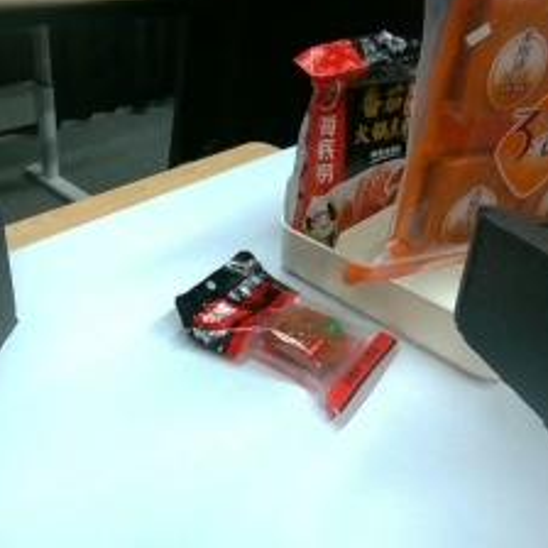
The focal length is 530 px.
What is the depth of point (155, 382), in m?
0.376
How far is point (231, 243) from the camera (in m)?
0.545
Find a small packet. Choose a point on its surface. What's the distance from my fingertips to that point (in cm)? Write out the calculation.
Where the fingertips would meet: pixel (226, 231), depth ≈ 10.8 cm
Small packet: pixel (248, 316), depth ≈ 42.2 cm
Forward = object depth − fingertip depth = 42.2 − 10.8 = 31.4 cm
Right of the fingertips ≈ 3.1 cm
Down from the fingertips ≈ 5.4 cm
Total distance = √(forward² + right² + down²) = √(31.4² + 3.1² + 5.4²) = 32.0 cm
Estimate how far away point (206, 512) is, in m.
0.297
